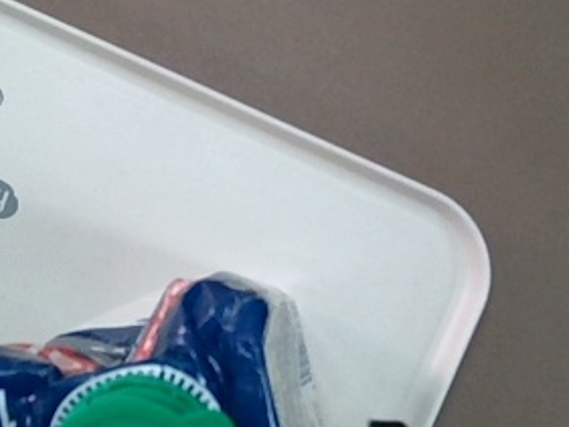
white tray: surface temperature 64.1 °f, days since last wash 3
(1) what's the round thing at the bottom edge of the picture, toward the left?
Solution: a green plastic cap
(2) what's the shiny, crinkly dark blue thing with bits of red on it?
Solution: it looks like a plastic package or wrapper.
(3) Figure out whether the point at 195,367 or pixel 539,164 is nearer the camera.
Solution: point at 195,367
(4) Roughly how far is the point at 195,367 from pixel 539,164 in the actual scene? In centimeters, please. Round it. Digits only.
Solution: 23
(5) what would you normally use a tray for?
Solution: it's used for holding or carrying things like food and dishes.
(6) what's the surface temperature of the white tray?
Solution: 64.1 °f
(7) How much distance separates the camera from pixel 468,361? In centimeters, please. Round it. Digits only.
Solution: 32
